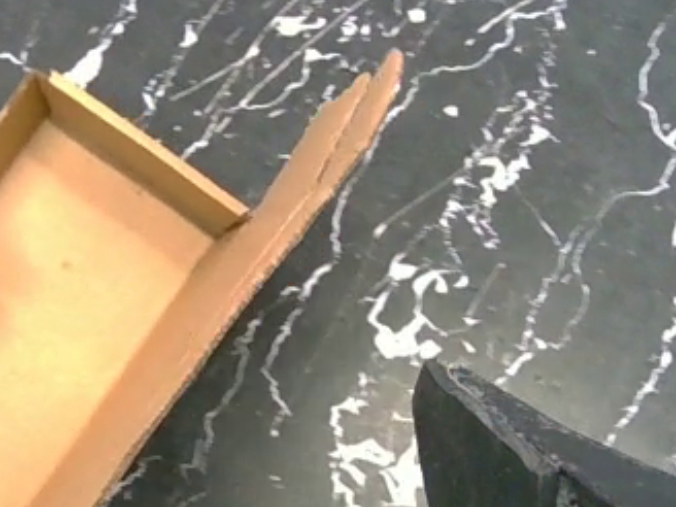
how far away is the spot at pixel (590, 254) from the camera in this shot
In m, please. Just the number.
0.373
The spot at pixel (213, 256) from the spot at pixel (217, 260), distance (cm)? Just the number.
2.3
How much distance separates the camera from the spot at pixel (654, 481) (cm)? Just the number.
9.7
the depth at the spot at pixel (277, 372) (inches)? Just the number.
14.3
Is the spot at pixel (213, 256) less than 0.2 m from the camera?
Nope
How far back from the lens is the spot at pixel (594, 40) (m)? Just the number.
0.400
